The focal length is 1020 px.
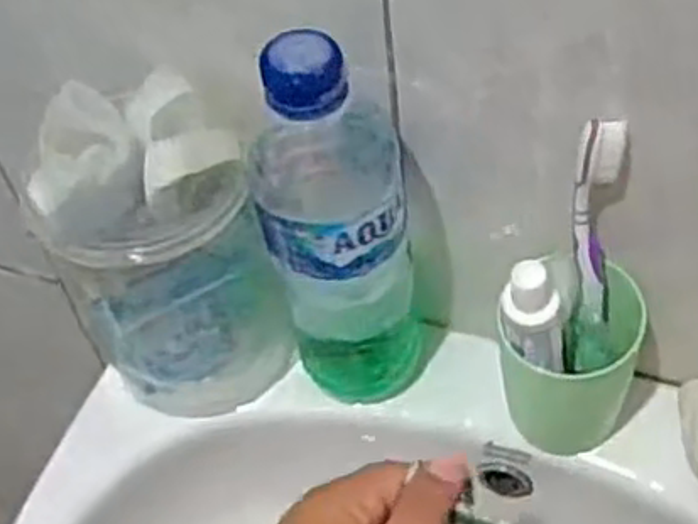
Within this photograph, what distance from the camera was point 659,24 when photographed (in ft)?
1.22

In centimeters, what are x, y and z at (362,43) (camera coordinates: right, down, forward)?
(0.6, -9.4, 44.1)

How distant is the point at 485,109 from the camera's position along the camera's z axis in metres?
0.44

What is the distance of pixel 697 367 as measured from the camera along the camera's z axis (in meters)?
0.53

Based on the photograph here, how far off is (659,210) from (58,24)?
0.29m

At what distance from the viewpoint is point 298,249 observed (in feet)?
1.48

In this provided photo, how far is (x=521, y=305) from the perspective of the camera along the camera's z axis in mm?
415

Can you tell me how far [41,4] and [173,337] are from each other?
6.73 inches

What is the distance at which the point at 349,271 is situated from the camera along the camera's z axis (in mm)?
460

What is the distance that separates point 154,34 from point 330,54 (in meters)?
0.11

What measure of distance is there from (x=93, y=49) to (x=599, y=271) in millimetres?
259

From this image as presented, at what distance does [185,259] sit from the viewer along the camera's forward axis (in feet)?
1.60

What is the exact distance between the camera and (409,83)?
44.8 cm

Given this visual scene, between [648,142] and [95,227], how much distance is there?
23.5cm

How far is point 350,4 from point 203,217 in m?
0.12

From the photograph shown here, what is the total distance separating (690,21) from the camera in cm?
36.4

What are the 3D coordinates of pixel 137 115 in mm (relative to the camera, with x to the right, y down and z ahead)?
(-89, -64, 466)

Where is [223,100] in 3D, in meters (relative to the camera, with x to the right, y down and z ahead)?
(-0.055, -0.074, 0.482)
